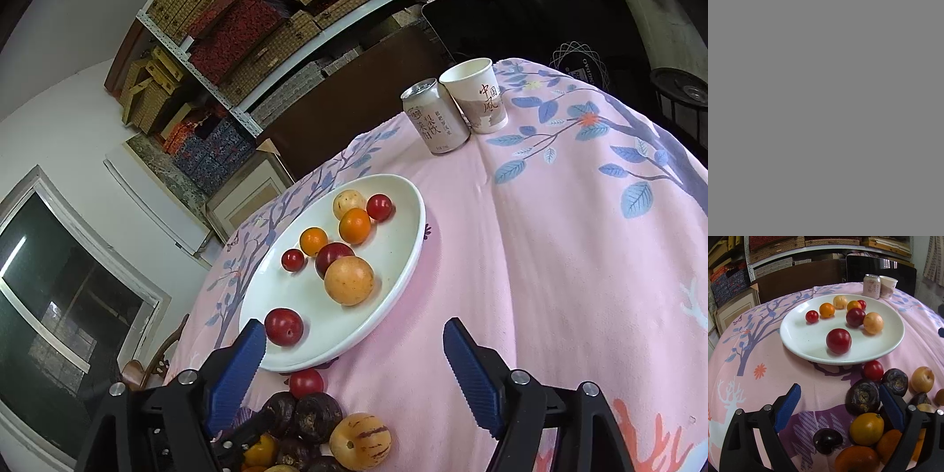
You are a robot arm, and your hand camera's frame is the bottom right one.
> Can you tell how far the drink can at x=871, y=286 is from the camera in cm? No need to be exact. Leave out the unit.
32
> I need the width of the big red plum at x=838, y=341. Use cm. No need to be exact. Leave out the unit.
4
